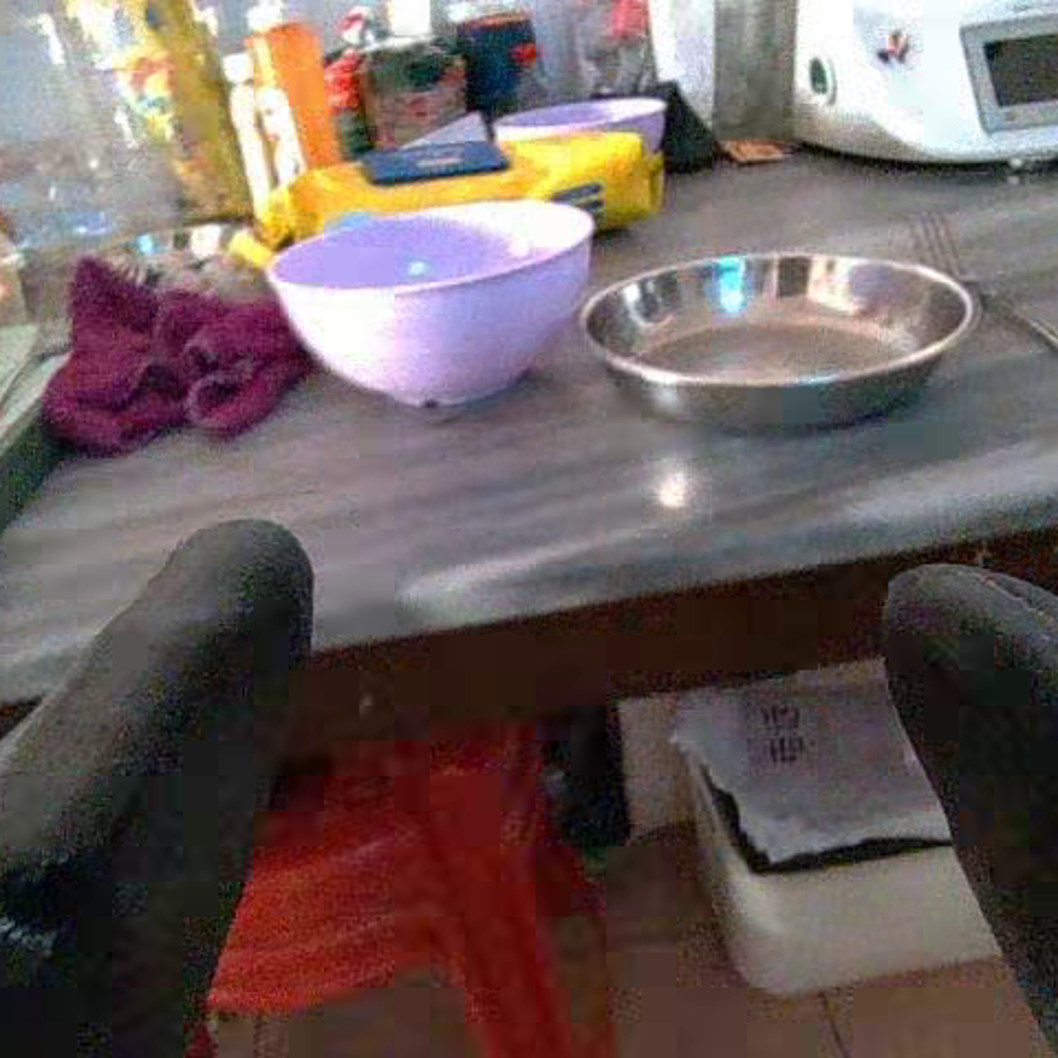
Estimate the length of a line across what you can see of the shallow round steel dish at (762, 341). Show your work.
Physical size ≈ 14.1 cm
Edge pixels: (594, 347), (967, 334)
Size in the image = √((967 − 594)² + (347 − 334)²) = 373 px
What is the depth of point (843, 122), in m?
0.672
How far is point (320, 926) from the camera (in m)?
0.547
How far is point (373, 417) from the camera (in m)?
0.388
